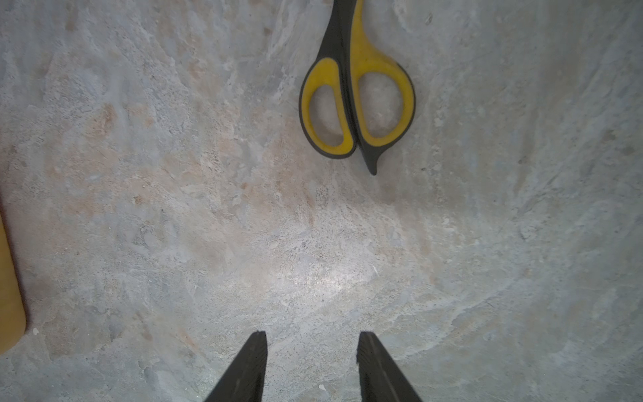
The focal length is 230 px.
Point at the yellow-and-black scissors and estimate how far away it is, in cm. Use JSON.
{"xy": [349, 57], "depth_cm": 12.9}
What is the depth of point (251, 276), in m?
0.18
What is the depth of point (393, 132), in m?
0.14
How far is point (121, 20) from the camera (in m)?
0.16
